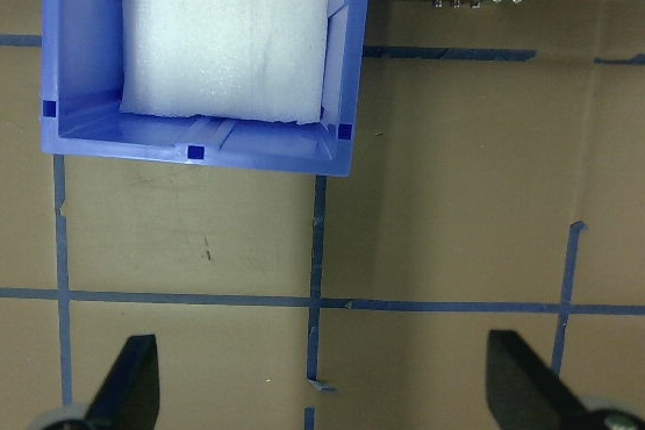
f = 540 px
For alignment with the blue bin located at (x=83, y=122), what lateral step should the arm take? Left: 15.2 cm.
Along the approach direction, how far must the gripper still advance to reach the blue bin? About 23.0 cm.
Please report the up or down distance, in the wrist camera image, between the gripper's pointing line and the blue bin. Up: 5.3 cm.
